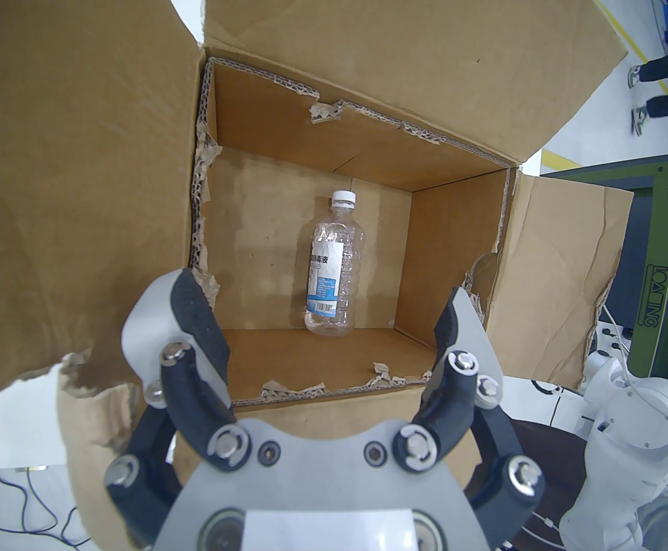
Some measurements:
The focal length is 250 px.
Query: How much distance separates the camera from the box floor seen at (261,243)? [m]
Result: 0.322 metres
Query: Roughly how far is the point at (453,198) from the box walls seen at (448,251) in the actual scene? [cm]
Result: 7.0 centimetres
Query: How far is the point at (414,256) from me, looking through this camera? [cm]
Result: 38.4 centimetres
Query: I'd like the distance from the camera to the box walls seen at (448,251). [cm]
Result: 32.6 centimetres
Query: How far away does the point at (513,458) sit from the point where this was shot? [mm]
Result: 65 millimetres
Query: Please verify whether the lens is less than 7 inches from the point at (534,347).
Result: No
